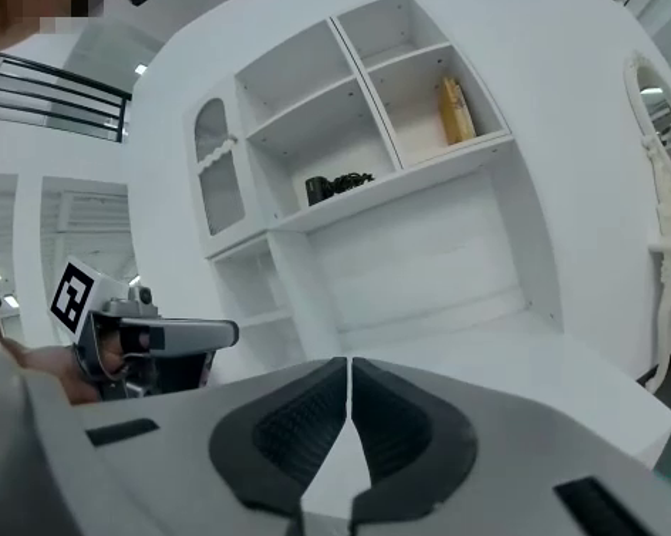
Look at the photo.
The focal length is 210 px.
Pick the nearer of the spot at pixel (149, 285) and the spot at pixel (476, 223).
the spot at pixel (476, 223)

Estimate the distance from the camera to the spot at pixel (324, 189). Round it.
about 66 cm

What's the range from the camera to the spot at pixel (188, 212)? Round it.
about 108 cm

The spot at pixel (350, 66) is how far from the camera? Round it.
about 47 cm

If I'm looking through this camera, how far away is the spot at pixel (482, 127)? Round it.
about 45 cm

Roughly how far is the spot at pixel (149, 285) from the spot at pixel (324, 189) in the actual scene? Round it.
about 159 cm

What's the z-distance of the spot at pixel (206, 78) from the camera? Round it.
about 96 cm

